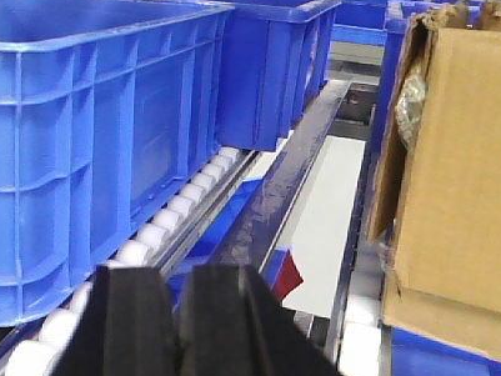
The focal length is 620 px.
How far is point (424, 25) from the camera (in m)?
0.367
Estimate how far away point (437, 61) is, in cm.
34.9
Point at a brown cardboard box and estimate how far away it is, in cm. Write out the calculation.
Location: (479, 197)
Endpoints: (471, 30), (471, 305)
Size in the image = 305 − 30 = 275 px
Real size ≈ 15.8 cm
Distance from the camera = focal length × real size ÷ size in the image = 620 × 15.8 ÷ 275 = 35.6 cm
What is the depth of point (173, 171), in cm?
58.0
